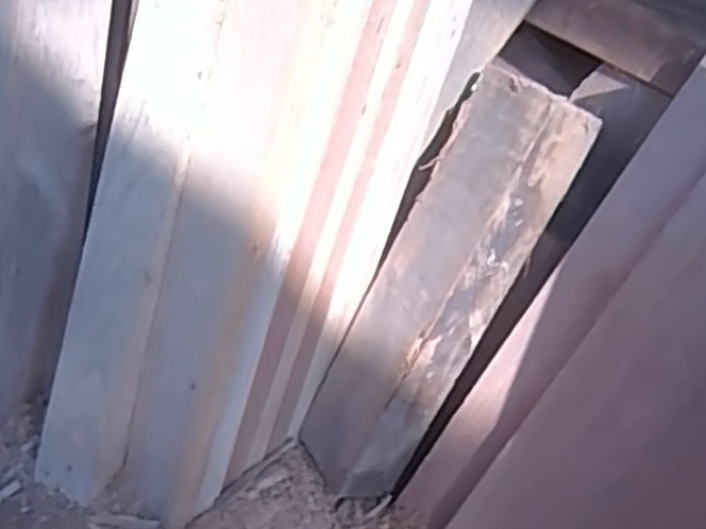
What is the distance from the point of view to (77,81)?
761 millimetres

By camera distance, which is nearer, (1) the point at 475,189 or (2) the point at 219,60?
(2) the point at 219,60

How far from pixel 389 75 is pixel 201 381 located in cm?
33.6

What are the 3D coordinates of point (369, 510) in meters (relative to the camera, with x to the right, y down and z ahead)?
(0.018, 0.273, 0.880)

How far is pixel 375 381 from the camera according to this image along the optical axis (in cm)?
85.0

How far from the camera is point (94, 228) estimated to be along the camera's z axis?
75.7 cm

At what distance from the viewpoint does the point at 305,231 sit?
0.73 m

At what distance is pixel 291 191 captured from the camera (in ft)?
2.26

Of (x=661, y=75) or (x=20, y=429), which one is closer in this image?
(x=661, y=75)

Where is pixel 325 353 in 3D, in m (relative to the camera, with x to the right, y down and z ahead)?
(-0.031, 0.102, 0.910)

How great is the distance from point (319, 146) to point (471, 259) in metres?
0.21

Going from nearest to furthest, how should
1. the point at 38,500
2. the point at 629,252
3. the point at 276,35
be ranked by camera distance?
the point at 276,35 < the point at 629,252 < the point at 38,500

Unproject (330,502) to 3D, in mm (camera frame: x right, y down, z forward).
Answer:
(-26, 267, 886)

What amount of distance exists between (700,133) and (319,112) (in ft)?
1.09

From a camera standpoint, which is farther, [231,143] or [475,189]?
[475,189]

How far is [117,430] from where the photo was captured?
0.80 m

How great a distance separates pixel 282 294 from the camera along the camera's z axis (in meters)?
0.77

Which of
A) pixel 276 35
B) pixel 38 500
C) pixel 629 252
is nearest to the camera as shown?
pixel 276 35

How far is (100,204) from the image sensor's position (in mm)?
750

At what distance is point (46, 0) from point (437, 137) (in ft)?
1.35

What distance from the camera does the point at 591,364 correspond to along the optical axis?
0.73 meters

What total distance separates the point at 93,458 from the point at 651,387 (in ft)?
1.80

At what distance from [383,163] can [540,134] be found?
0.518 feet
